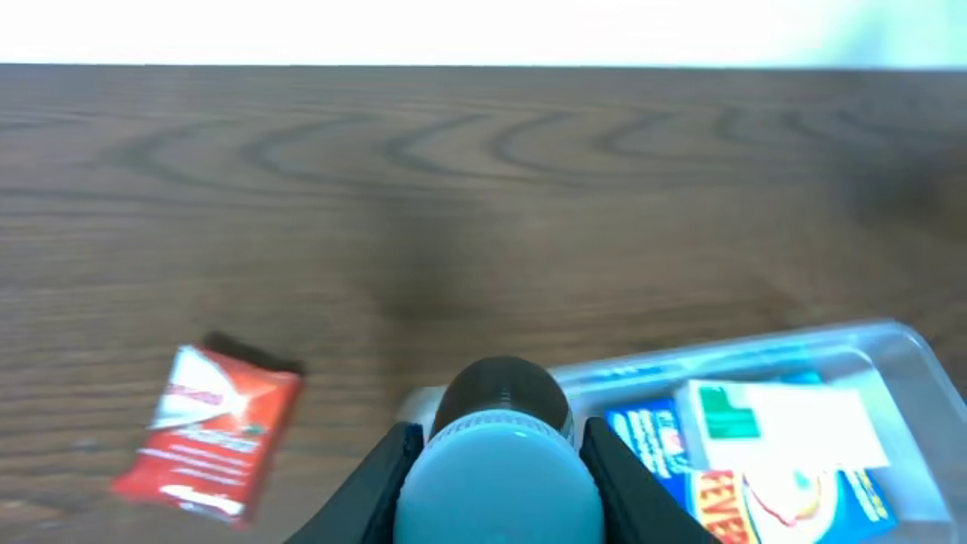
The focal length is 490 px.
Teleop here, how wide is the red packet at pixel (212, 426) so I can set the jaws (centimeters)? Approx. 6.4 cm
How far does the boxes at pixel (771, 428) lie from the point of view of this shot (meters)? Approx. 0.294 m
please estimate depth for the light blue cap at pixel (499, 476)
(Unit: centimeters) Approx. 7.0 cm
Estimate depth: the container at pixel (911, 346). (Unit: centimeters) Approx. 29.0 cm
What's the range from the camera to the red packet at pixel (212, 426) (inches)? Approx. 10.5 in
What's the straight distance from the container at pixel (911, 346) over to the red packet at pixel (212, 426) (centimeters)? Approx. 40.7 cm
